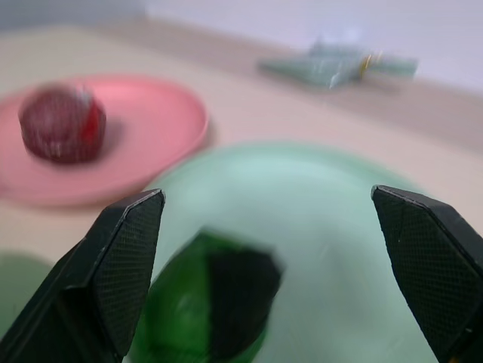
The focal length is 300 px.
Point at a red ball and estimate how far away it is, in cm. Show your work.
Pixel: (63, 120)
Opposite edges: (56, 161), (66, 87)
Size in the image = √((66 - 56)² + (161 - 87)²) = 75 px
Physical size ≈ 5.5 cm
Depth = focal length · physical size / size in the image = 300 · 5.5 / 75 = 22.0 cm
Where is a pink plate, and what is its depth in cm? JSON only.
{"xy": [136, 154], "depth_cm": 24.2}
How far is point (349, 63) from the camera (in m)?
0.411
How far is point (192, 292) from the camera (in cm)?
11.4
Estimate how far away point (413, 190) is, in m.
0.189
